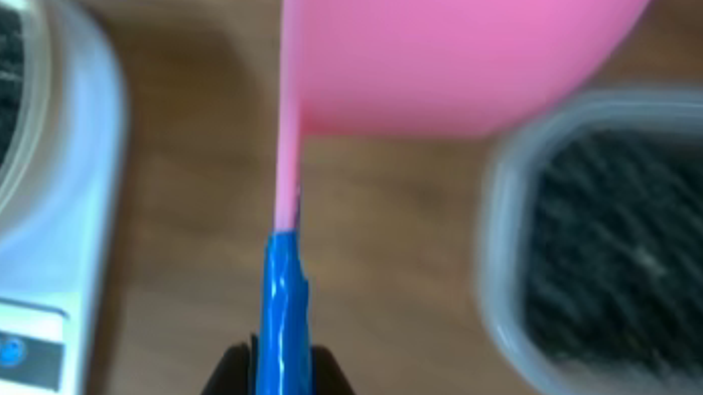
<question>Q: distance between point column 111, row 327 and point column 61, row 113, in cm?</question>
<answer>approx. 11.0 cm</answer>
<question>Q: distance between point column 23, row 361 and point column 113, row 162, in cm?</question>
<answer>approx. 10.3 cm</answer>
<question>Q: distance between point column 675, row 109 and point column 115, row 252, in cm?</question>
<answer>approx. 25.3 cm</answer>
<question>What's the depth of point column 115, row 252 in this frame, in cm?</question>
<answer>approx. 32.1 cm</answer>
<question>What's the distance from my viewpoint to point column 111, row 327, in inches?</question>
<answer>approx. 12.6 in</answer>
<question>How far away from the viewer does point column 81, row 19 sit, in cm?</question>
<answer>approx. 30.5 cm</answer>
